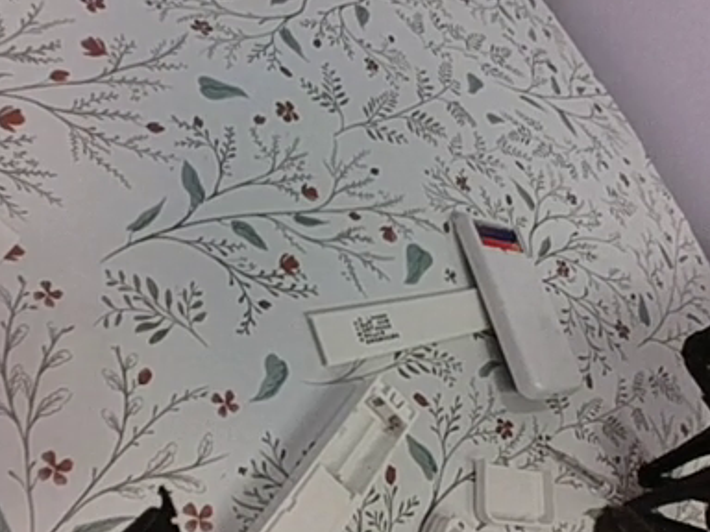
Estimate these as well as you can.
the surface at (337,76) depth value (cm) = 43.2
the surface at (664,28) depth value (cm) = 69.1
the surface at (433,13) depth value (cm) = 55.8
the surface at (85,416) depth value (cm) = 24.0
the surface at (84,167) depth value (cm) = 29.1
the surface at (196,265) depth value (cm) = 30.3
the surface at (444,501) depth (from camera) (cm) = 31.5
